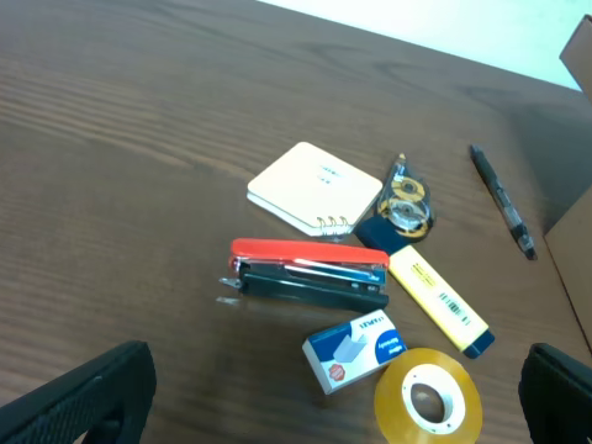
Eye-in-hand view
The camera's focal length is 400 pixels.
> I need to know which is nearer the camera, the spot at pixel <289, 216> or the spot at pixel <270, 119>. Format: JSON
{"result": "spot at pixel <289, 216>"}
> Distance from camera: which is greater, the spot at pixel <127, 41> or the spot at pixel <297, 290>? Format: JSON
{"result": "spot at pixel <127, 41>"}
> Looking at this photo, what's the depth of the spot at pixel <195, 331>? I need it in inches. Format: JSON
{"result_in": 9.1}
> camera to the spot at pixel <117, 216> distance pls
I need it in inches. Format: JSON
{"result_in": 10.8}
